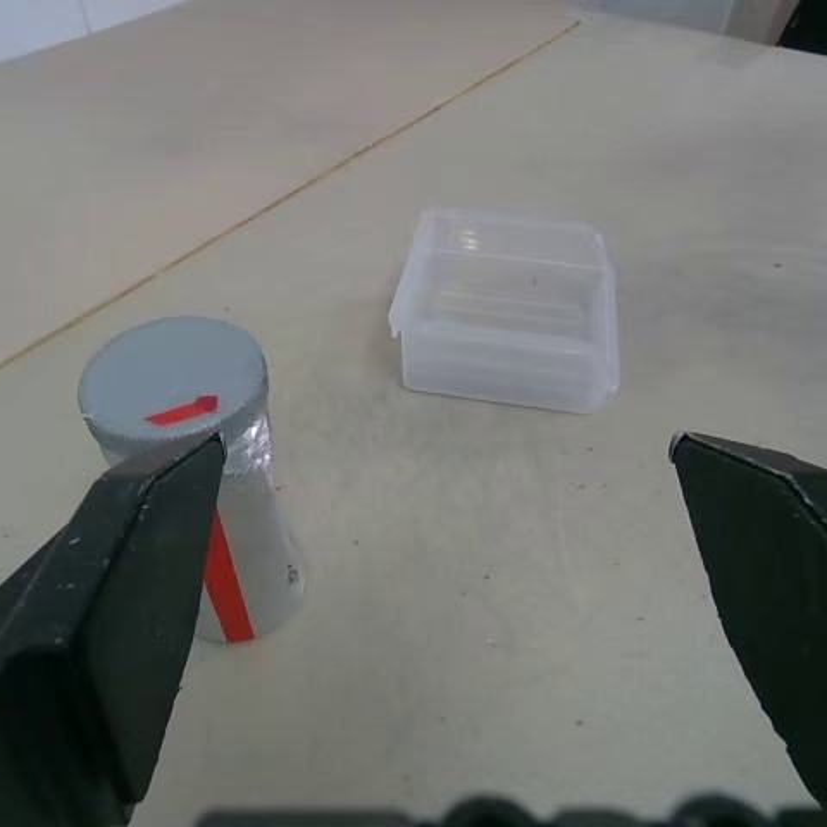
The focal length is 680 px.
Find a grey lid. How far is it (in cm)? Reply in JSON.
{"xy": [166, 362], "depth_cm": 17.0}
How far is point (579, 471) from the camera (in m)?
0.276
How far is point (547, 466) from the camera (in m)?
0.277
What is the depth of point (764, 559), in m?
0.080
